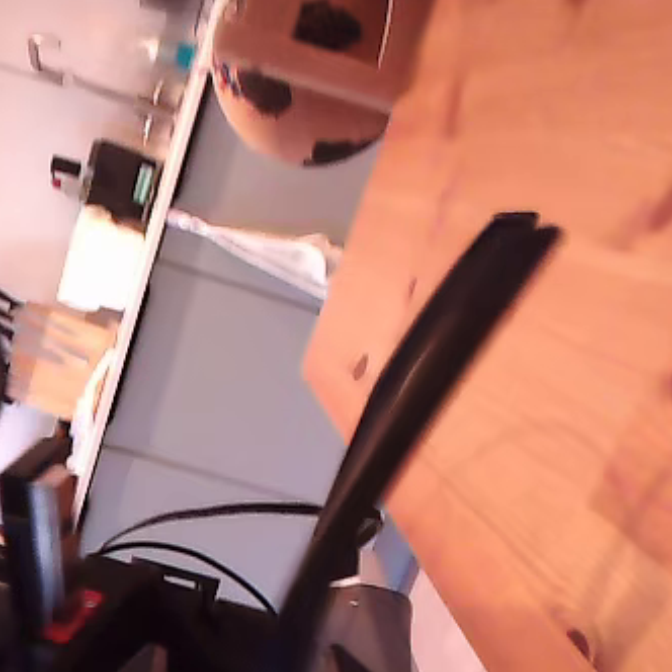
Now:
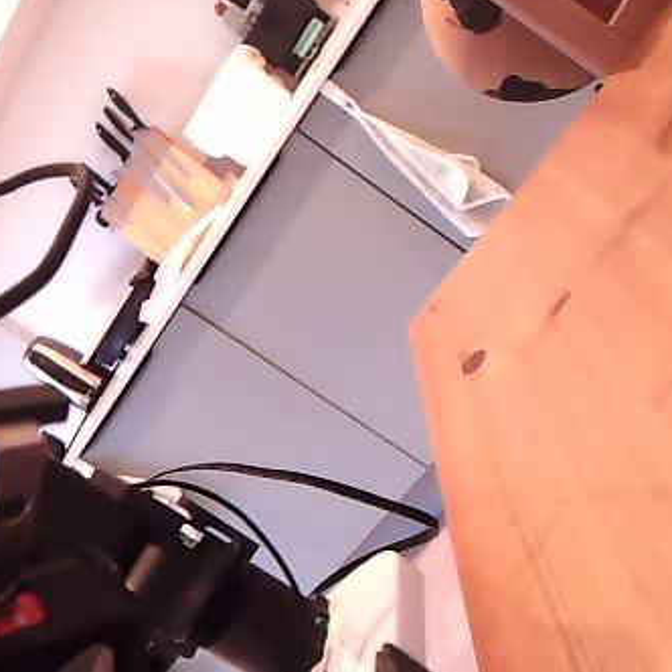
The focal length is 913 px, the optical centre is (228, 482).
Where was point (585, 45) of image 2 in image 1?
[367, 88]
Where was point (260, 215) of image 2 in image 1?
[148, 345]
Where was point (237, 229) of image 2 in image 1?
[131, 363]
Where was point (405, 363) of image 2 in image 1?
[326, 435]
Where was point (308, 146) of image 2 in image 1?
[172, 272]
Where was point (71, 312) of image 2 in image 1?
hidden
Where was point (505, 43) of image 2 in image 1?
[303, 115]
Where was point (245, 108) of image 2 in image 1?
[106, 258]
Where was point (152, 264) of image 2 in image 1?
[64, 422]
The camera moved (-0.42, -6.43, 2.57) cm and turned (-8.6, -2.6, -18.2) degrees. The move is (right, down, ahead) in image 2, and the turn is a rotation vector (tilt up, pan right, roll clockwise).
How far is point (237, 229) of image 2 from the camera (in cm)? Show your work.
Same point in image 1: (131, 363)
Lens distortion: small
Without the rotation = (131, 363) rotated by (8.6, 2.6, 18.2) degrees = (235, 204)
Disparity in y = 204 - 229 = -25 px
Pixels from centre = 204 - 482 = -278 px
Depth = (focal length * move down - pixels from centre * move ahead) / disparity = (913 * (-6.43) - (-278) * 2.57) / (-25) = (-5870.59 - (-714.46)) / (-25) = -5156.13 / (-25) = 206.2 cm
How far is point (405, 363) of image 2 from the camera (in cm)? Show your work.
Same point in image 1: (326, 435)
Lens distortion: small
Without the rotation = (326, 435) rotated by (8.6, 2.6, 18.2) degrees = (401, 338)
Disparity in y = 338 - 363 = -25 px
Pixels from centre = 338 - 482 = -144 px
Depth = (focal length * move down - pixels from centre * move ahead) / disparity = (913 * (-6.43) - (-144) * 2.57) / (-25) = (-5870.59 - (-370.08)) / (-25) = -5500.51 / (-25) = 220.0 cm
